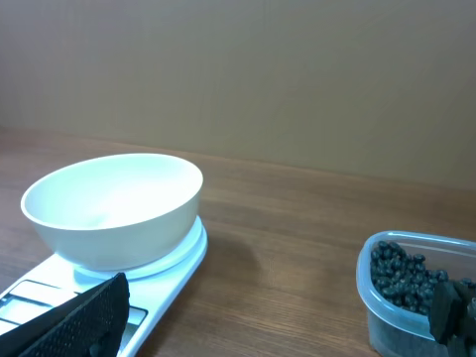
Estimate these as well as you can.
Q1. Based on the image, should the gripper go right or left to steer clear of the white bowl at 111,207?
A1. right

Q2. From the white scale at 52,284, is the gripper toward the left or right edge of the image?
A2. right

Q3. Moving the white scale at 52,284 toward the white bowl at 111,207: up or down, as seen in the picture?
A3. up

